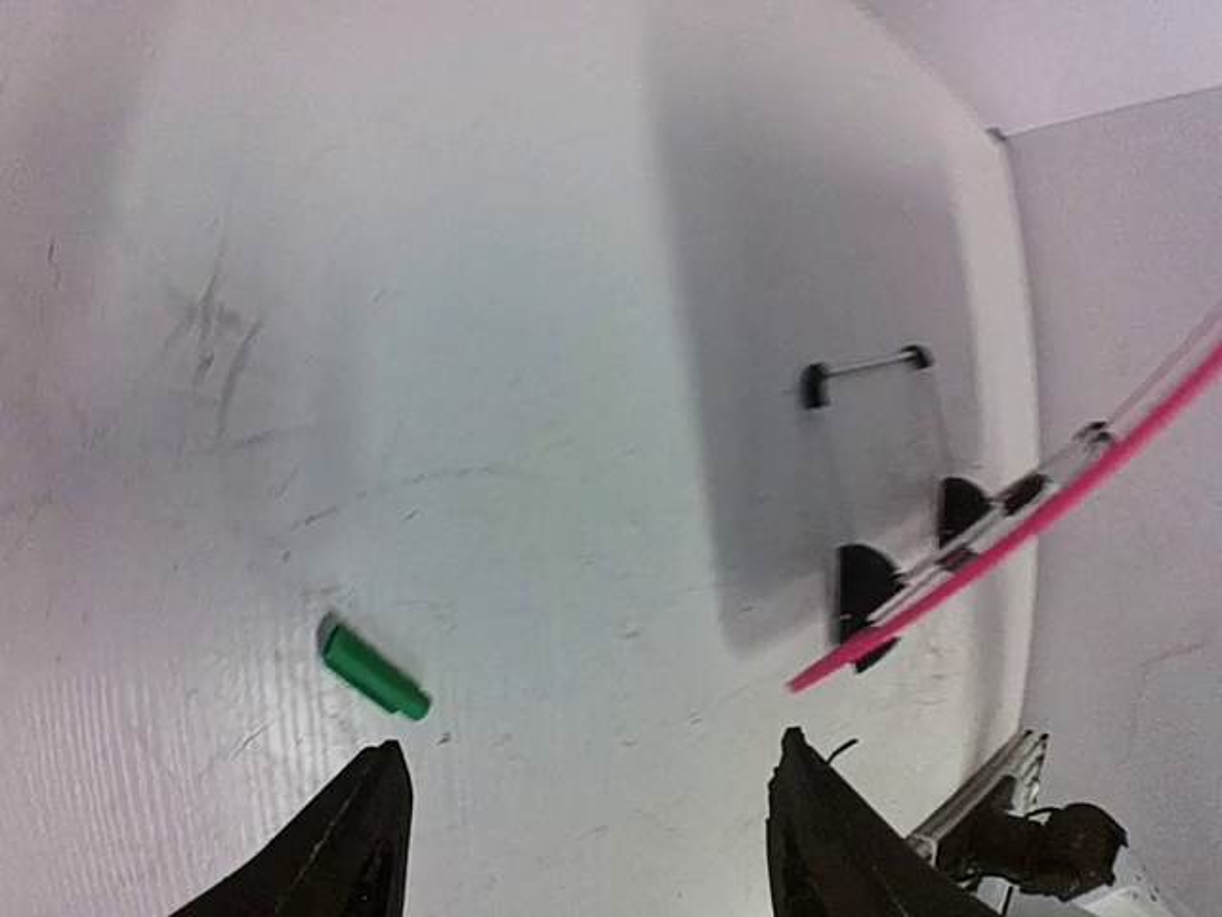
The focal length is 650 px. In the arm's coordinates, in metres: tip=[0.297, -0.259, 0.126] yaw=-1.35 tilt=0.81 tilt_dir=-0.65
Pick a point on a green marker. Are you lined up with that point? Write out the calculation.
Green marker: at (350, 658)
Where the gripper would land if it went straight down: (347, 622)
Error right in the image ≈ -0.001 m
Error up in the image ≈ -0.011 m
Image right, in the arm's axes = (cos(yaw), sin(yaw)) = (cos(-1.35), sin(-1.35)) = (0.219, -0.976)
Image up, in the arm's axes = (-sin(yaw), cos(yaw)) = (0.976, 0.219)
Move = error right * image right + error up * image up = -0.001 * (0.219, -0.976) + (-0.011) * (0.976, 0.219) = (-0.011, -0.001) m
New position = tip + move = (0.297, -0.259) + (-0.011, -0.001) = (0.286, -0.260) m
Distance to move = sqrt((-0.011)^2 + (-0.001)^2) = 0.011 m
Lined up (within 0.02 m)? 0.011 < 0.02, so yes
